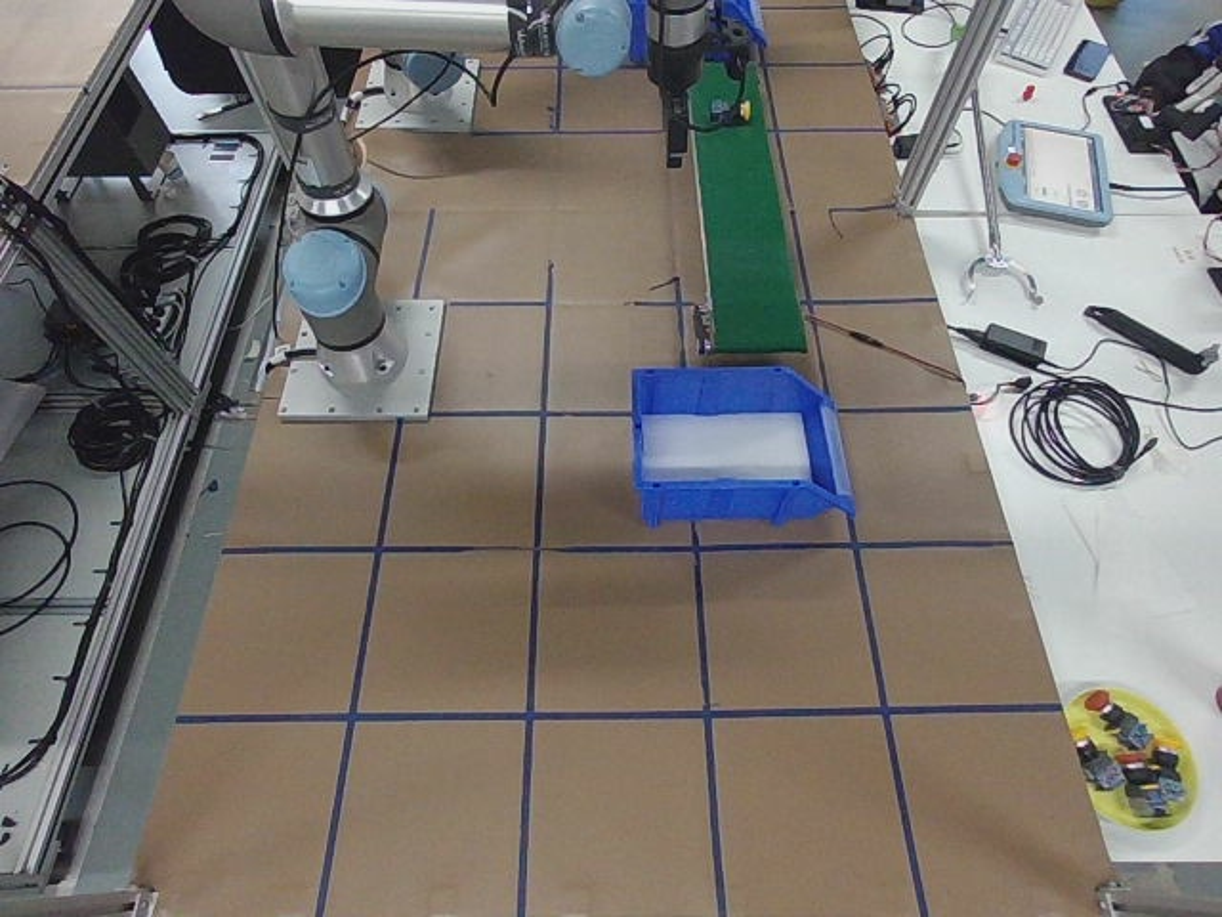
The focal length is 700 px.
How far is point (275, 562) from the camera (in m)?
1.055
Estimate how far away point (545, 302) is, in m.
1.299
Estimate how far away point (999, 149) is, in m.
1.565
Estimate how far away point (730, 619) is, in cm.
100.7
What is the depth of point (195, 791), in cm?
90.3
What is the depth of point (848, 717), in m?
0.938
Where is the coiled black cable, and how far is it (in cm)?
(1110, 455), 121.3 cm
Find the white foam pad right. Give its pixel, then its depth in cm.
(736, 444), 111.3 cm
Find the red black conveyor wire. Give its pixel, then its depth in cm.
(865, 339), 125.4 cm
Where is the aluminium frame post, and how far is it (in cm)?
(974, 42), 110.6 cm
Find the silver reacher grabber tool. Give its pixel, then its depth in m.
(997, 260), 1.433 m
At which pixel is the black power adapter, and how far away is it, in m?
(997, 341), 1.324 m
